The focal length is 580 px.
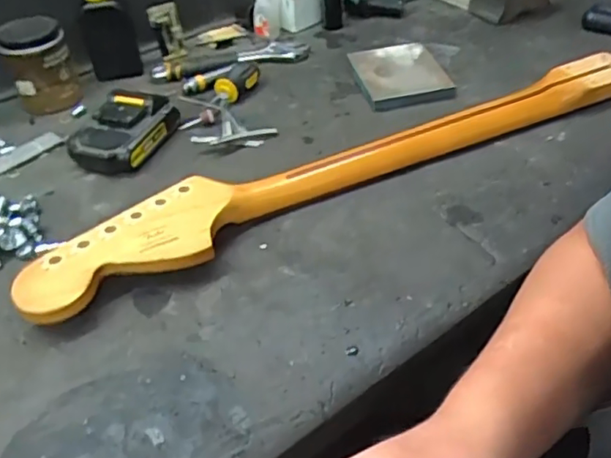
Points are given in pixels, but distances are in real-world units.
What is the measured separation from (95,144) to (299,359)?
32.4 centimetres

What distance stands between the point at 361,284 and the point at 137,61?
0.492m

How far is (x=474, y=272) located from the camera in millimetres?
462

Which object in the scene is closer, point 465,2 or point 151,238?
point 151,238

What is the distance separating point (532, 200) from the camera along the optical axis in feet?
1.668

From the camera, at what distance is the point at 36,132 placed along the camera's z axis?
66.7cm

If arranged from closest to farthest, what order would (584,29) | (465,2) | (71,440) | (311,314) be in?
(71,440)
(311,314)
(584,29)
(465,2)

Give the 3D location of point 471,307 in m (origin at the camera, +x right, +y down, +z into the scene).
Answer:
(0.127, 0.060, 0.437)

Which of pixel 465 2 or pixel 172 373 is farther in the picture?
pixel 465 2

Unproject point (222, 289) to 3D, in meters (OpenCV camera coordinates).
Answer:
(-0.066, 0.048, 0.465)

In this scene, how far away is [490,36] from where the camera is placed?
2.460ft

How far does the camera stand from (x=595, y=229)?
0.404 metres

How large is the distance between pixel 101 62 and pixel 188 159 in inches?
10.09

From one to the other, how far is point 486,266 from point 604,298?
104 millimetres

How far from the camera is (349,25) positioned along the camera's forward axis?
2.704ft

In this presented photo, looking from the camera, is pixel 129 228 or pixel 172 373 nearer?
pixel 172 373

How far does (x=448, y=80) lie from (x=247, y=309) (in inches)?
14.55

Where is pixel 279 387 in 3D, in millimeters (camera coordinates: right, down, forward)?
(-18, 109, 399)

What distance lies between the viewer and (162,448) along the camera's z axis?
372 millimetres

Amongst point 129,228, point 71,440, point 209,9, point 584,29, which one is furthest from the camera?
point 209,9

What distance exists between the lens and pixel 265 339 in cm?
42.6

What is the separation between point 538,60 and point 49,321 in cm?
62.0

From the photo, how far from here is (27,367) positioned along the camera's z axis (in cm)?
42.6
